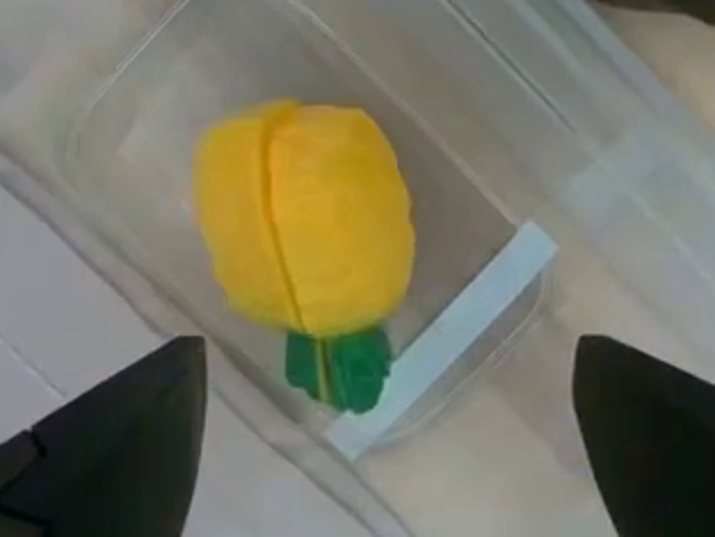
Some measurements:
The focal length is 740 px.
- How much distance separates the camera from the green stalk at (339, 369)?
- approximately 18.1cm
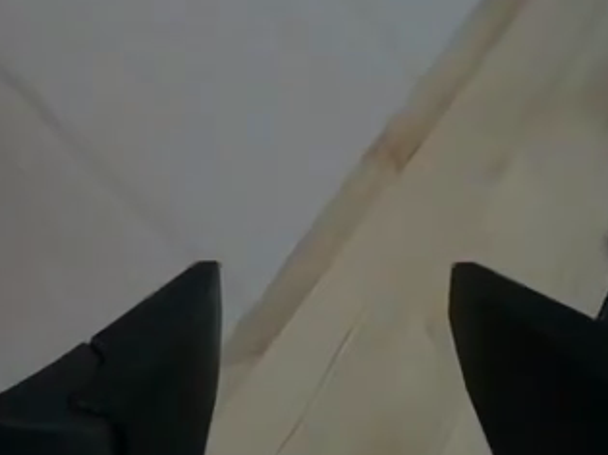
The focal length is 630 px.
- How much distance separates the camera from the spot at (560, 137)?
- approximately 34.9cm
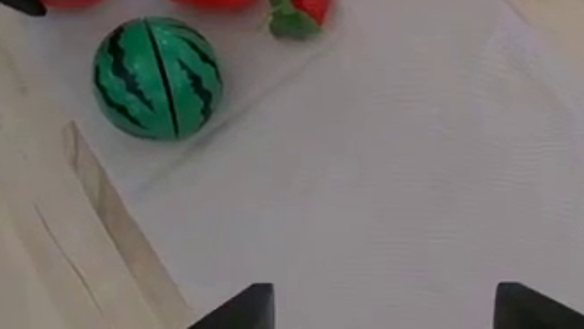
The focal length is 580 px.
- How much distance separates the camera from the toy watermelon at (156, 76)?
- approximately 27.6cm
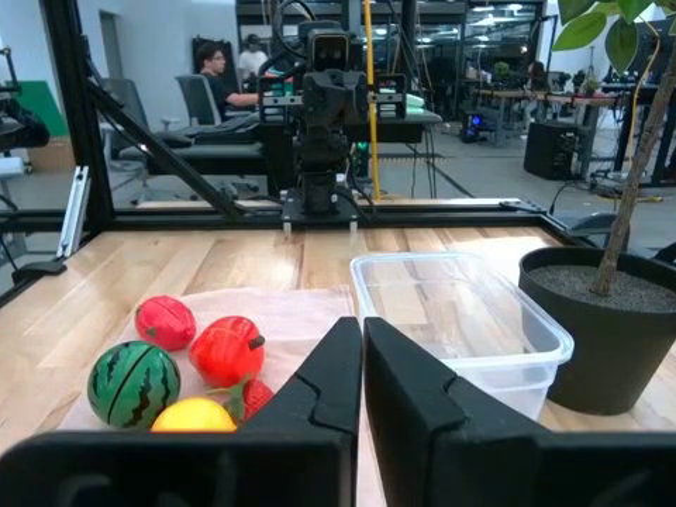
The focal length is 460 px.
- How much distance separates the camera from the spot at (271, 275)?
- approximately 58.7cm
